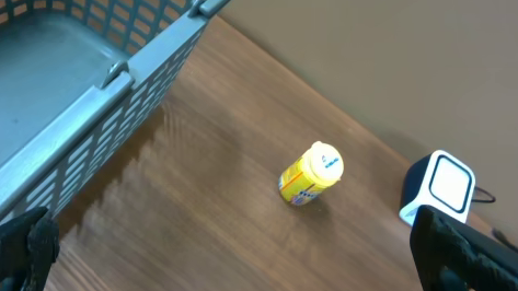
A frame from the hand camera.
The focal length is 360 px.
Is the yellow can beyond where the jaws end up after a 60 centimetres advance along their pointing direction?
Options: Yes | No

No

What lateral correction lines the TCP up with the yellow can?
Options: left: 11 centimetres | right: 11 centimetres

right: 11 centimetres

